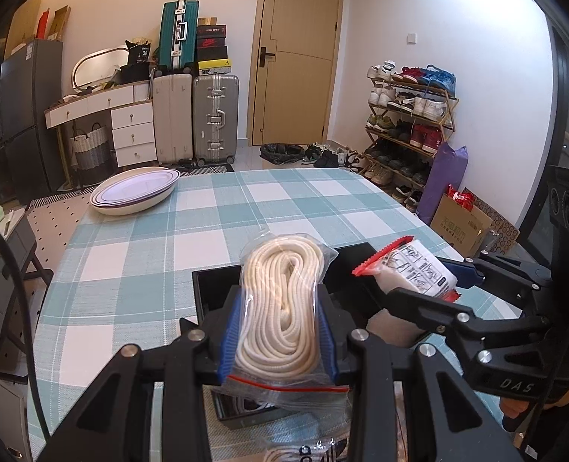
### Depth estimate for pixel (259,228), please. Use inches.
Approximately 14.3 inches.

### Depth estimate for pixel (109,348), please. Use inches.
Approximately 6.3 inches.

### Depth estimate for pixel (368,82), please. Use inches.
Approximately 68.8 inches.

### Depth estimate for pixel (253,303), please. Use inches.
Approximately 4.4 inches.

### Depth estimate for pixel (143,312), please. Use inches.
Approximately 8.2 inches.

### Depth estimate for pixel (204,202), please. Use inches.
Approximately 16.1 inches.

